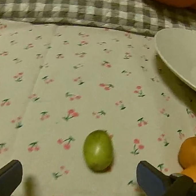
1. Set the gripper width for the oval green fruit located at (98,154): how wide is it? Reply in plain English.
The true width of the oval green fruit located at (98,154) is 1 in.
